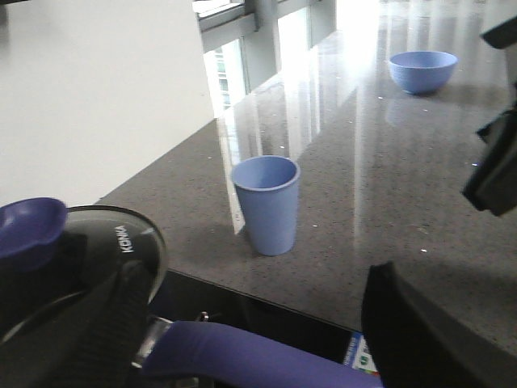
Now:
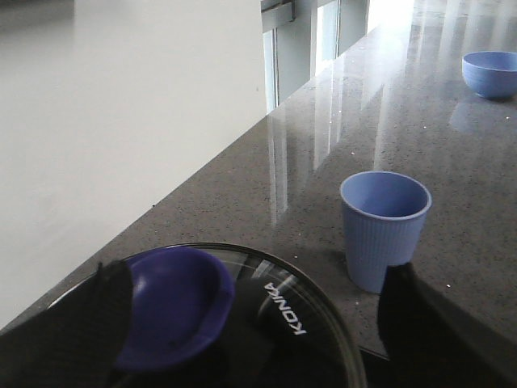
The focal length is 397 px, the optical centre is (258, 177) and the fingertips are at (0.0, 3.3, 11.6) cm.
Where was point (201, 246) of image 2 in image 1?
[87, 207]
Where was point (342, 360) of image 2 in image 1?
[158, 268]
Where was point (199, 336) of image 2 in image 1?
[31, 242]
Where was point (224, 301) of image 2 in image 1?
[59, 224]
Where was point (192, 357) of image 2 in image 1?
[23, 253]
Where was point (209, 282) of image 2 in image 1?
[53, 216]
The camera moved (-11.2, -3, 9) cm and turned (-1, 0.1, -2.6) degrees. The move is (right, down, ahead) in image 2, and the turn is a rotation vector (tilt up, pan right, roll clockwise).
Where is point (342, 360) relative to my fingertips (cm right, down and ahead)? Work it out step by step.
Same point in image 1: (158, 268)
Lens distortion: small
Corrected for the turn = (158, 268) rotated by (1, -0.1, 2.6) degrees = (154, 256)
Disparity in x = 154 − 342 = -188 px
Pixels from centre = 154 − 258 = -104 px
Depth = (focal length × move right − pixels from centre × move ahead) ÷ disparity = (397 × (-11.2) − (-104) × 9) ÷ (-188) = (-4446.4 − (-936)) ÷ (-188) = -3510.4 ÷ (-188) = 18.7 cm
Right of the camera = (x − centre x) × depth ÷ focal length = (342 − 258) × 18.7 ÷ 397 = 4.0 cm
Down from the camera = (y − centre y) × depth ÷ focal length = (360 − 177) × 18.7 ÷ 397 = 8.6 cm
From the fingertips = (right, down, depth) − fingertips = (4.0, 8.6, 18.7) − (0.0, 3.3, 11.6) = (4.0, 5.3, 7.1) cm
Is that point where the fingertips would close? no
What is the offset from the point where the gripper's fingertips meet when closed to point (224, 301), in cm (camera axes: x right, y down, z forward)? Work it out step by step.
Same point in image 1: (59, 224)
Lens distortion: small
Corrected for the turn = (59, 224) rotated by (1, -0.1, 2.6) degrees = (57, 208)
Disparity in x = 57 − 224 = -167 px
Pixels from centre = 57 − 258 = -201 px
Depth = (focal length × move right − pixels from centre × move ahead) ÷ disparity = (397 × (-11.2) − (-201) × 9) ÷ (-167) = (-4446.4 − (-1809)) ÷ (-167) = -2637.4 ÷ (-167) = 15.8 cm
Right of the camera = (x − centre x) × depth ÷ focal length = (224 − 258) × 15.8 ÷ 397 = -1.4 cm
Down from the camera = (y − centre y) × depth ÷ focal length = (301 − 177) × 15.8 ÷ 397 = 4.9 cm
From the fingertips = (right, down, depth) − fingertips = (-1.4, 4.9, 15.8) − (0.0, 3.3, 11.6) = (-1.4, 1.6, 4.2) cm
Is that point where the fingertips would close? no
